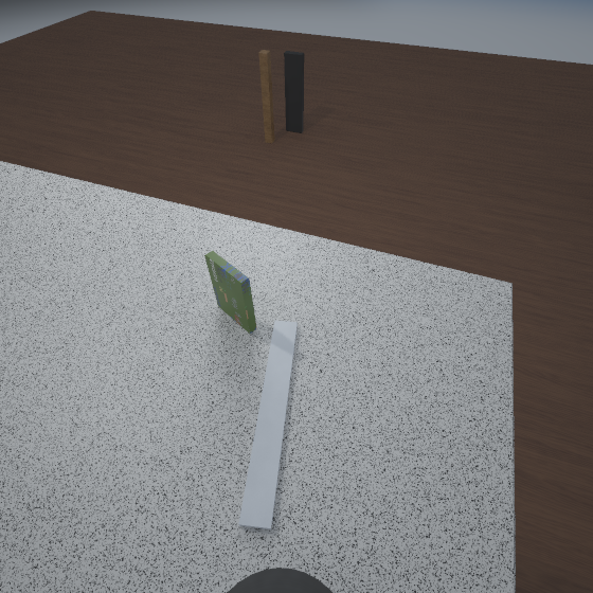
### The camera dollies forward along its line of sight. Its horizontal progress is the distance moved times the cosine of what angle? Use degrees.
roughly 50°

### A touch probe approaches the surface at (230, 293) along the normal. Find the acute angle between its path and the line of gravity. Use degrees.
roughly 90°

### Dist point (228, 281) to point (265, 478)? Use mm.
roughly 173 mm

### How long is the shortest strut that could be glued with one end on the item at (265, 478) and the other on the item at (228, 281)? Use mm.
roughly 18 mm

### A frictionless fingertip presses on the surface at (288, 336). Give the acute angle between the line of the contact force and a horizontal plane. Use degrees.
roughly 89°

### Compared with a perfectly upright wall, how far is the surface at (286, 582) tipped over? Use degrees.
roughly 26°

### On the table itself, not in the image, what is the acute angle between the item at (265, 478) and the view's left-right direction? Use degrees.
roughly 84°

